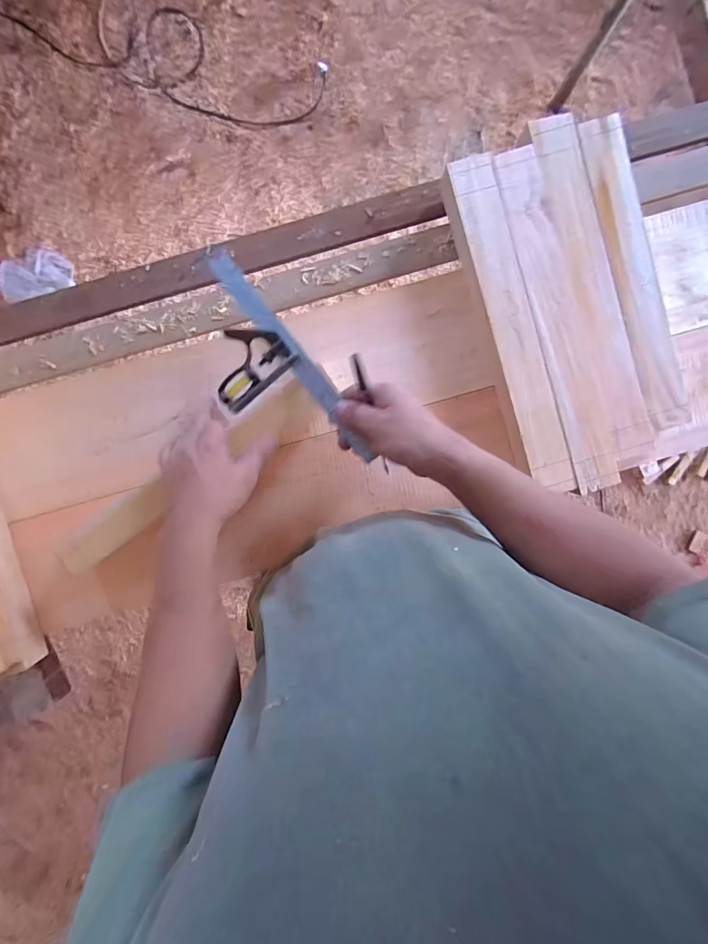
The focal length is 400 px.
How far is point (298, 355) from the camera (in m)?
0.436
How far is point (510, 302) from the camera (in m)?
0.470
